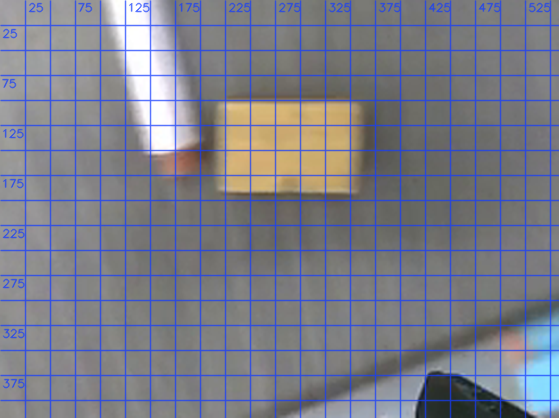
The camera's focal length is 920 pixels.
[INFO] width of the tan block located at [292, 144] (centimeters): 2
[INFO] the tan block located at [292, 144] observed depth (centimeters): 22
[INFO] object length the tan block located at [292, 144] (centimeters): 3
